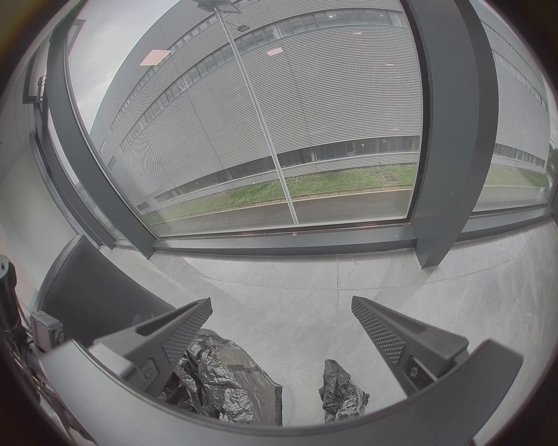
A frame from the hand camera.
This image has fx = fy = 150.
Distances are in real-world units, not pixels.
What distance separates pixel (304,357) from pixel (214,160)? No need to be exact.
approximately 60 centimeters
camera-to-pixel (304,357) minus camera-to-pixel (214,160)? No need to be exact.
approximately -14 centimeters
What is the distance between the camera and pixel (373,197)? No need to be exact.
approximately 40 centimeters
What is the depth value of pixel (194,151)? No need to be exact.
approximately 41 centimeters
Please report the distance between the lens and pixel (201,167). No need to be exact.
approximately 45 centimeters
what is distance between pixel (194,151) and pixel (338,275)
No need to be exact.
approximately 59 centimeters
